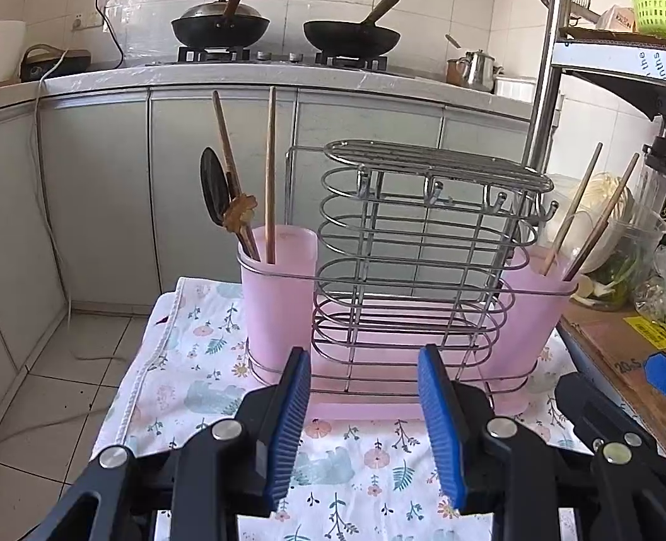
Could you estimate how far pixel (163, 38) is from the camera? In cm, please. About 119.8cm.
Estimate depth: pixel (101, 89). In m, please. About 0.796m.
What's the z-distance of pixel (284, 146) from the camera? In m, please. About 0.952m.
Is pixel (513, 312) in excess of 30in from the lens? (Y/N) N.
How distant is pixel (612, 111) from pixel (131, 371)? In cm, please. About 110.5cm.
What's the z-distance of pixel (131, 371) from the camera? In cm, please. About 34.8cm.
